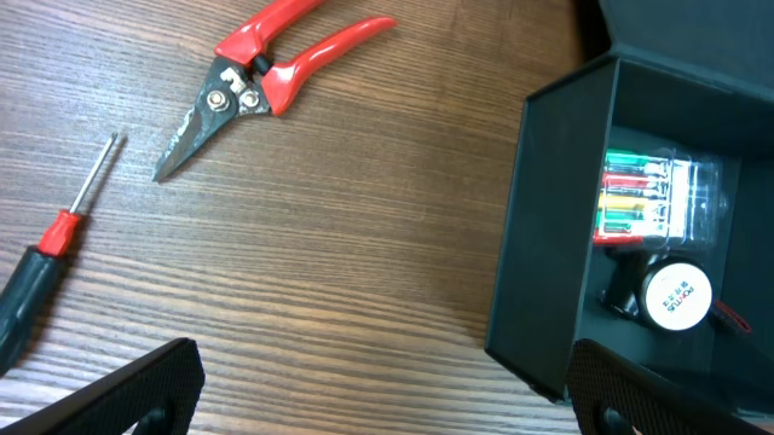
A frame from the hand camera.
Ignoring left-right and up-down, how far ahead of the fingers along the gripper's axis is the box @ (675,91) in centimeters?
Close to 16.1 cm.

Ignoring left-right and up-down, how far ahead of the fingers along the gripper's axis is the screwdriver @ (33,279) in centimeters?
Close to 9.7 cm.

Ignoring left-right and up-down, how far ahead of the fingers along the gripper's axis is the pliers @ (235,97) in centimeters?
Close to 16.3 cm.

